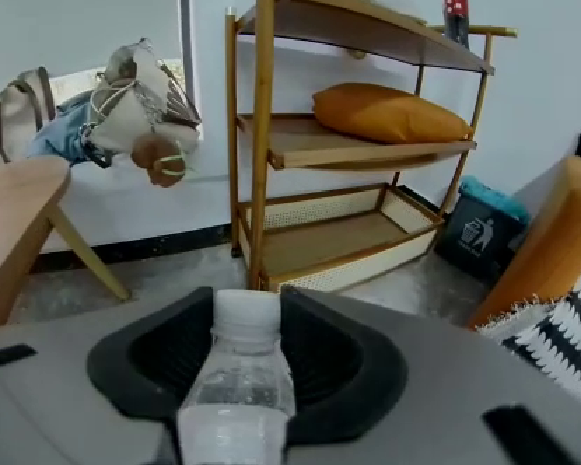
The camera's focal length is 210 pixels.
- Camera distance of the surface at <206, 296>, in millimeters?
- about 92 mm
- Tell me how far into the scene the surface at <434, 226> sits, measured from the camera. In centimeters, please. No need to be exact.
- about 67 cm
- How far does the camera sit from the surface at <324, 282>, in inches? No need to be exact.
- about 21 in
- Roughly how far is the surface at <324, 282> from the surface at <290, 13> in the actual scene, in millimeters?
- about 550 mm
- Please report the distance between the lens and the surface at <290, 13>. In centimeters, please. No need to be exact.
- about 20 cm
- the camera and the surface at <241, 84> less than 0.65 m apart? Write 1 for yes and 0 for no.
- 1
